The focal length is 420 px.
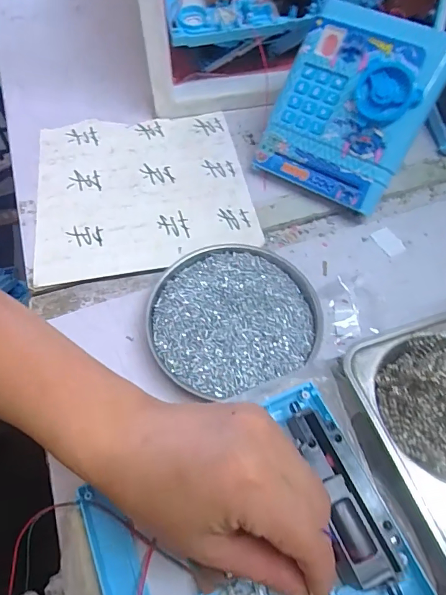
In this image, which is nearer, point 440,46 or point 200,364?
point 200,364

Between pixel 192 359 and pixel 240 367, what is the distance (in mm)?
37

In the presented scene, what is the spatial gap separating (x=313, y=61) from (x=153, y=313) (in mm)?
279

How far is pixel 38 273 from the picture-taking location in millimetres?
368

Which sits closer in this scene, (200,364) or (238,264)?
(200,364)

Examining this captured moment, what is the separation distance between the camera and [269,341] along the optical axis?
1.083 ft

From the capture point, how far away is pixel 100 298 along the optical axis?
369 mm

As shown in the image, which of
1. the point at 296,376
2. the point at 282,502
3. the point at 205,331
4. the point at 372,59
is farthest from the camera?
the point at 372,59

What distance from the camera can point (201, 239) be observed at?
39.3 cm

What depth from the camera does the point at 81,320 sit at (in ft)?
1.18

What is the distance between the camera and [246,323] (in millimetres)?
340

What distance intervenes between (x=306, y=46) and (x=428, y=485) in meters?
0.38

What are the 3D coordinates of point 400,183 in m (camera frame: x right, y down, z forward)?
(0.184, -0.119, 0.439)

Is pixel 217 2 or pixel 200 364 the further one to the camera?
pixel 217 2

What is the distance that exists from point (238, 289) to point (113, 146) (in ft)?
0.78

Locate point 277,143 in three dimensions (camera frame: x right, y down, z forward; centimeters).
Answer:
(5.4, -15.2, 41.4)

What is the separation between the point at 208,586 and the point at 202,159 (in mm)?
376

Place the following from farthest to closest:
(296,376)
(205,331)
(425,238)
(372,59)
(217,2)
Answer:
(217,2) → (425,238) → (372,59) → (205,331) → (296,376)

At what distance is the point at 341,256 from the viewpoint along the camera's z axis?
0.40 m

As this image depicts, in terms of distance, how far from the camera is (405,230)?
1.350 ft

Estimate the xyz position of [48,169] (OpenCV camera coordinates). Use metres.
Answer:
(-0.187, -0.137, 0.440)

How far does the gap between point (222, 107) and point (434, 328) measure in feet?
1.12

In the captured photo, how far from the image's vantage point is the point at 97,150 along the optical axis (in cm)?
45.7
